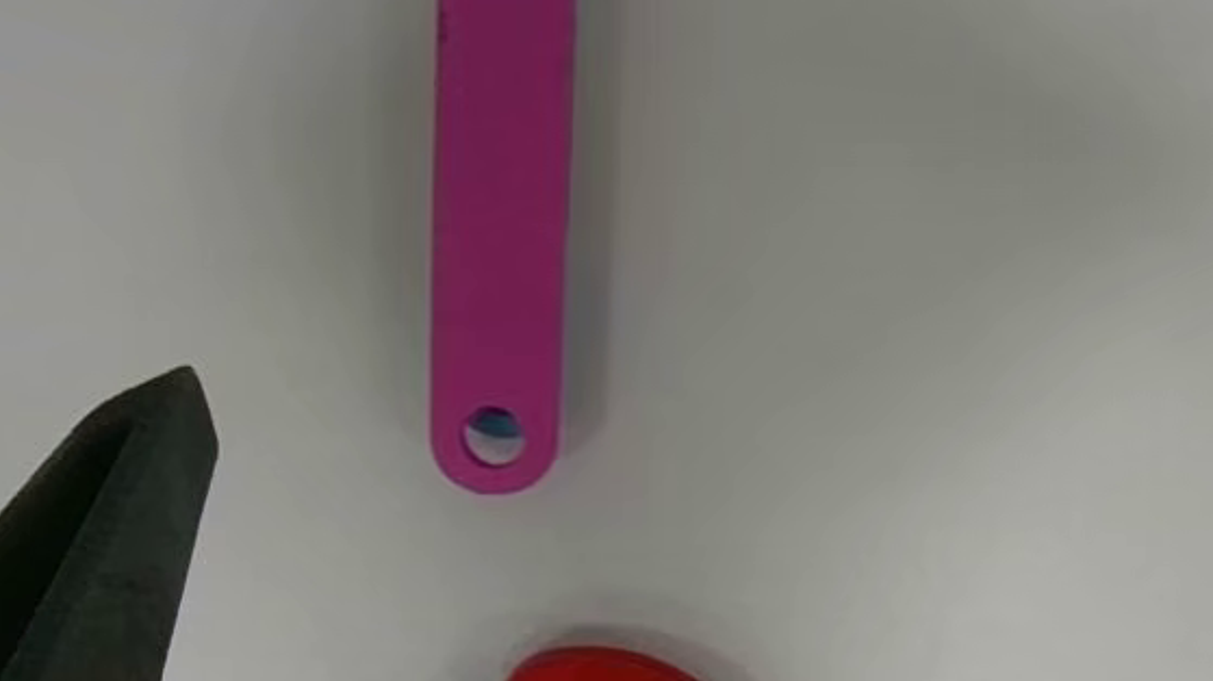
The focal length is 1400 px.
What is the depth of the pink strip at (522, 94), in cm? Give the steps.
Actual size ≈ 2.0 cm
Edges: (436, 93), (574, 96)
Size in the image = √((574 − 436)² + (96 − 93)²) = 138 px
Depth = focal length × actual size / size in the image = 1400 × 2.0 / 138 = 20.3 cm
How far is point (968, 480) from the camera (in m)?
0.224
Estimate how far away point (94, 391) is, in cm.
23.3
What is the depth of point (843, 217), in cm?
21.8
